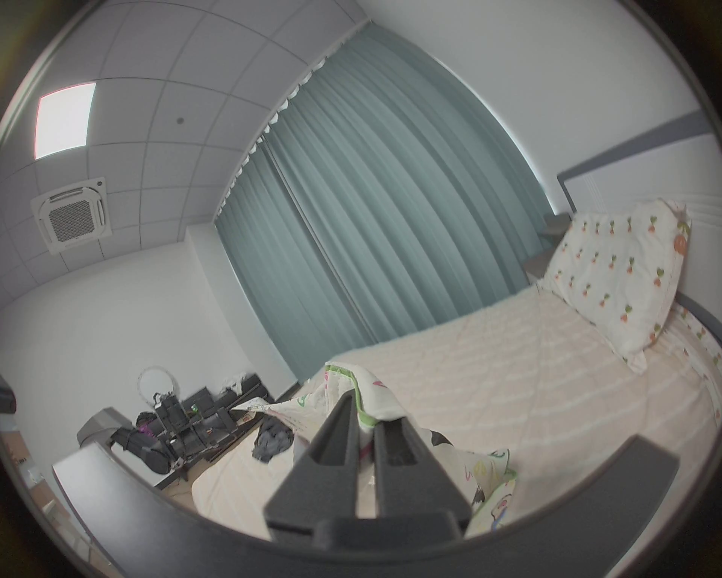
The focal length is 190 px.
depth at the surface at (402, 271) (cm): 147.7
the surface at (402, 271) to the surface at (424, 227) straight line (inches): 14.5
